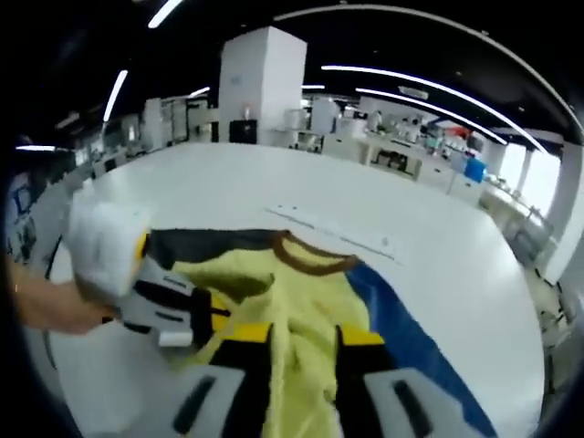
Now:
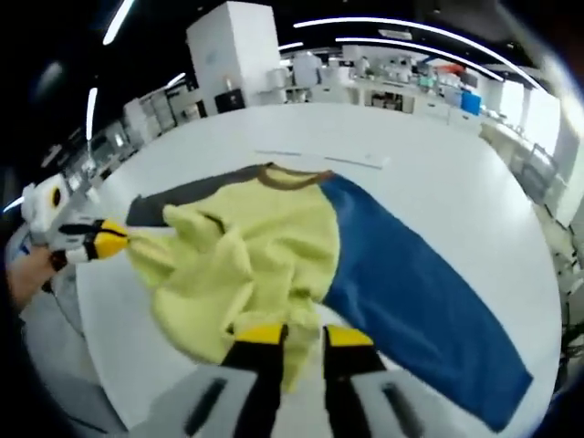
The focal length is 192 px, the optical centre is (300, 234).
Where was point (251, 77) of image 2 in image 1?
[270, 111]
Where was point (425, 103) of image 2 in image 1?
[432, 168]
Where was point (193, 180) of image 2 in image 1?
[196, 222]
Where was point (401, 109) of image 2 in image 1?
[405, 169]
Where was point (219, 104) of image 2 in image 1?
[232, 131]
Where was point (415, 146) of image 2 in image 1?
[431, 229]
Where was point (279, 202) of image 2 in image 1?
[298, 289]
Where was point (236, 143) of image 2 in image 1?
[248, 188]
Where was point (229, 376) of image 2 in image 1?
on the gripper
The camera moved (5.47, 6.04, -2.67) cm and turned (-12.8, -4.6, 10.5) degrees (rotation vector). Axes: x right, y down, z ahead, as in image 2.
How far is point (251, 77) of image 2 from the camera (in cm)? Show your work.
In image 1: (270, 111)
Lens distortion: too large to triangulate
Depth ~ 192.4 cm
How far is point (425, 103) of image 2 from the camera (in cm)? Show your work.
In image 1: (432, 168)
Lens distortion: too large to triangulate
Depth ~ 133.0 cm
